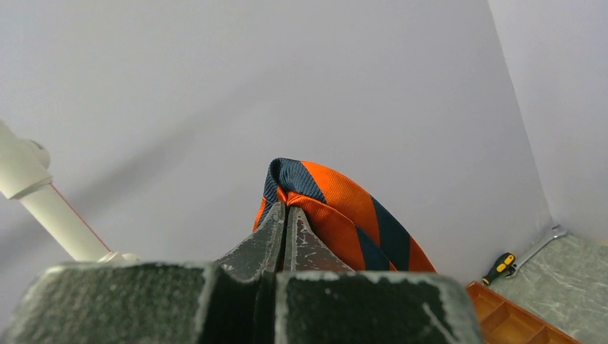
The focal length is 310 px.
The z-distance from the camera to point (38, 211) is 279 mm.
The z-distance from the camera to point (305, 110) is 564 mm.
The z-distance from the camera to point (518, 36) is 647 mm.
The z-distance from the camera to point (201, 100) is 504 mm.
